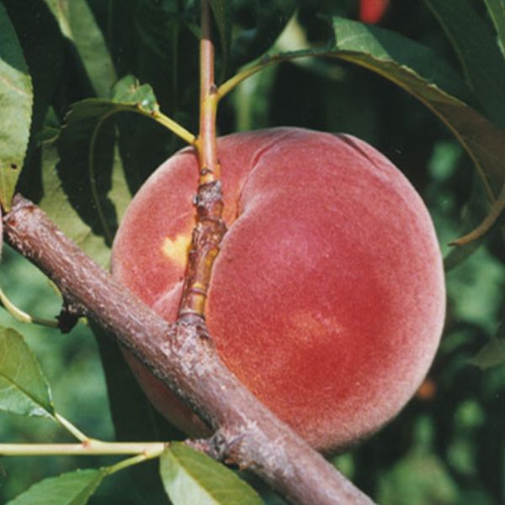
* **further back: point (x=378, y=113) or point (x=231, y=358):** point (x=378, y=113)
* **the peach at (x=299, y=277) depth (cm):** 33.1
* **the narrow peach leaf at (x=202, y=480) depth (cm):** 30.3
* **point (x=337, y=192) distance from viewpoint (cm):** 34.4
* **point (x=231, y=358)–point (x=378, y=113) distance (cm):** 18.1
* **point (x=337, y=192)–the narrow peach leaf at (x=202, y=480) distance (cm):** 7.9
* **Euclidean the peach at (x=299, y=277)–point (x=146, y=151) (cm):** 10.0
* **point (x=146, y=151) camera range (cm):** 41.6
